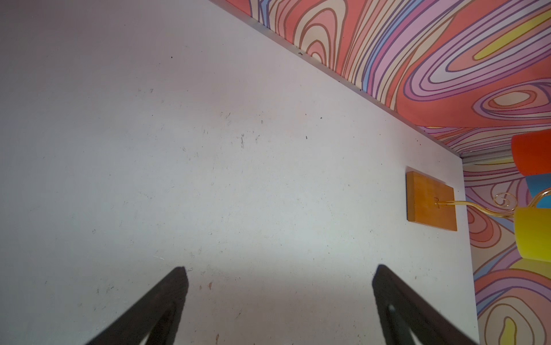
depth from camera for the point at (190, 15) -> Approximately 309 millimetres
Work out which of the point at (496, 211) and the point at (188, 108) is closer to the camera. -> The point at (188, 108)
Estimate the camera's range to the point at (197, 100). -> Approximately 293 millimetres
Which sits further from the lens, the point at (358, 19) or the point at (278, 266)? -> The point at (358, 19)
Straight-line distance, the point at (186, 146) to the point at (496, 211)? -> Approximately 947 millimetres
